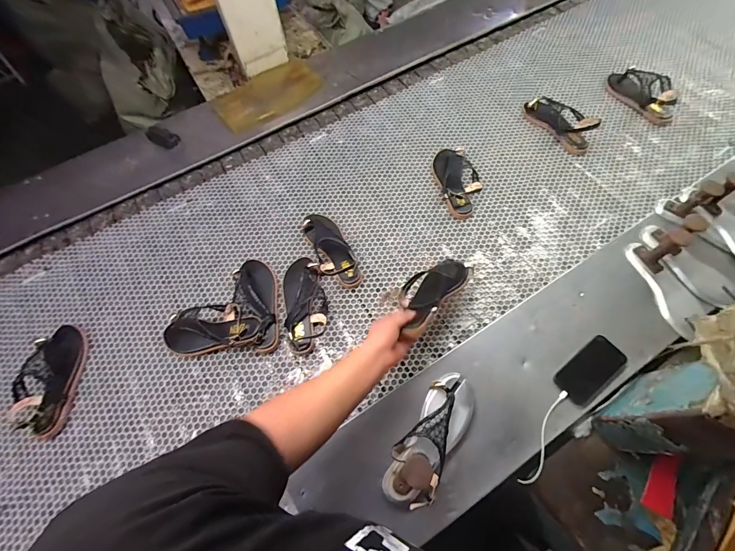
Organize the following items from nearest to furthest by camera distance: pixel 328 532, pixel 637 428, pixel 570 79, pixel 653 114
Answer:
pixel 328 532
pixel 637 428
pixel 653 114
pixel 570 79

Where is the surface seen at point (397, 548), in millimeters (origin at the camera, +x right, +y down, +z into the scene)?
(24, 221, 271)

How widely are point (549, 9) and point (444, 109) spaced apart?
0.683 metres

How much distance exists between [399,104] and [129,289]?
98.2 centimetres

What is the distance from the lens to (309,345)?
767 mm

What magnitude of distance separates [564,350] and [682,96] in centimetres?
103.4

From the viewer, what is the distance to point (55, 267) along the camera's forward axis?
2.990 ft

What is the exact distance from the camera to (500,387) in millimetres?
691

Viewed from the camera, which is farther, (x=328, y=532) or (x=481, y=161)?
(x=481, y=161)

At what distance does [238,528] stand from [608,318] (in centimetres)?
82.3

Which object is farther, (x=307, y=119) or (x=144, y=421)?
(x=307, y=119)

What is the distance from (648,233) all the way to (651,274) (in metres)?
0.114

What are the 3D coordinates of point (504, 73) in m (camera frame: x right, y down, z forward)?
(0.478, -0.709, 1.171)

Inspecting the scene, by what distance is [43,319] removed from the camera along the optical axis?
0.889m

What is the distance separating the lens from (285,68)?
1.142 metres

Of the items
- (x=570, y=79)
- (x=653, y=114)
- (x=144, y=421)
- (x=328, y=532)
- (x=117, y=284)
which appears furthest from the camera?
(x=570, y=79)

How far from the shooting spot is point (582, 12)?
1285 millimetres

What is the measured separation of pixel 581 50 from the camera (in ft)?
4.026

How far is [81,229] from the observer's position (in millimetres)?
976

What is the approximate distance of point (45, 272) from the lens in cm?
91.3

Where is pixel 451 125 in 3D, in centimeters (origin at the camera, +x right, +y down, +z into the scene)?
(27.0, -48.1, 107.7)

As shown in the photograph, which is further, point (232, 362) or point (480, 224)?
point (480, 224)

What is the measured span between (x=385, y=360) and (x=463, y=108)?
929 millimetres
